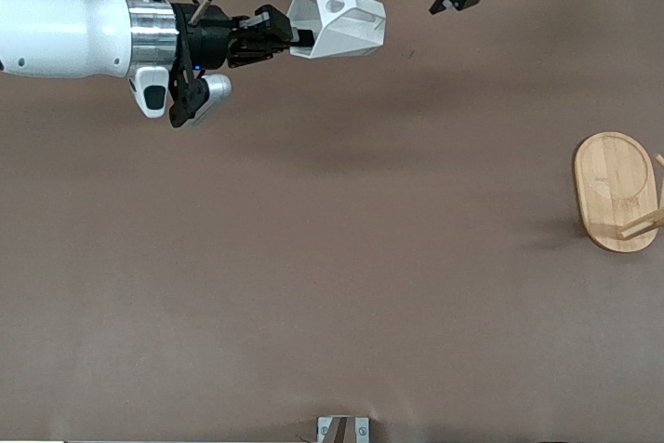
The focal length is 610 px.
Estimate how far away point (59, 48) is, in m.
0.575
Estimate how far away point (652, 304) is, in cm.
102.7
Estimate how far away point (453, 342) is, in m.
1.009
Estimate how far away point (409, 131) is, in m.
1.146
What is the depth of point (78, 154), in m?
1.144
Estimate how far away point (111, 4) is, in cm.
60.9
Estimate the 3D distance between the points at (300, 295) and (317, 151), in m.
0.264
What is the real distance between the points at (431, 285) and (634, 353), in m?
0.343
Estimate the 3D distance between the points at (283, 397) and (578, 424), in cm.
47.3
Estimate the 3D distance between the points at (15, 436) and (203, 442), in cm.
30.6
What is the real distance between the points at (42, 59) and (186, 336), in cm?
61.3
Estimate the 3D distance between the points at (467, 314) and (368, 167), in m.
0.308
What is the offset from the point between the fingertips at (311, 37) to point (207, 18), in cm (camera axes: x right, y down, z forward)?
-10.8, -0.4, -11.3
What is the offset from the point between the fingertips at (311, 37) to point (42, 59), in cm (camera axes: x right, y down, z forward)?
-24.5, 5.2, -20.3
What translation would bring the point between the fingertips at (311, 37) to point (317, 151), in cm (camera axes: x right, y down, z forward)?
-0.3, 15.6, 36.2
